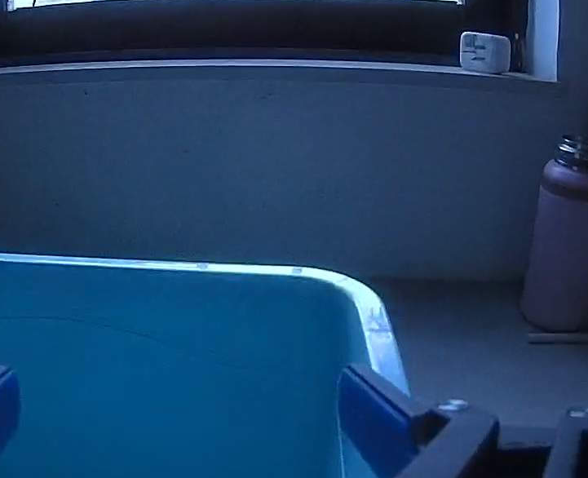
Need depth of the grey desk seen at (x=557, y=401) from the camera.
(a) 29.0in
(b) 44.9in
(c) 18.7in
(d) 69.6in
c
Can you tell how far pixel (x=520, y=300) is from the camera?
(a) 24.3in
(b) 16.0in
a
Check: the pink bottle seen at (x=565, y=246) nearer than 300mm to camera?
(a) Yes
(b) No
b
